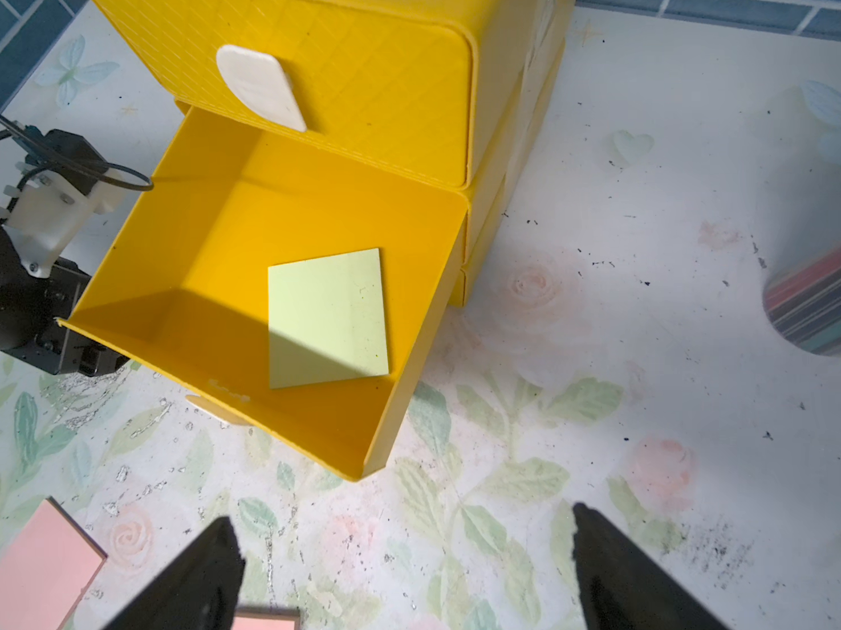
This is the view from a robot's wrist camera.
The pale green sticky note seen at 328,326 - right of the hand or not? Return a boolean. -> false
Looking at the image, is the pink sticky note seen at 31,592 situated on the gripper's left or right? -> The answer is left.
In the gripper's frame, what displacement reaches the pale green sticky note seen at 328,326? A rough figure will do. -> In the end effector's own frame, reaching the pale green sticky note seen at 328,326 takes a move of 4 centimeters to the left, 3 centimeters down and 15 centimeters forward.
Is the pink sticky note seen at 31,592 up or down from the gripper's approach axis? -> For pointing at the pink sticky note seen at 31,592, the required vertical shift in the gripper frame is down.
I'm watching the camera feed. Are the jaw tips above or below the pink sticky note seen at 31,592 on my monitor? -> In the picture, the jaw tips are above the pink sticky note seen at 31,592.
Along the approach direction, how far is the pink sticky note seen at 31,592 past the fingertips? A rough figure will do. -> The pink sticky note seen at 31,592 is 11 centimeters ahead.
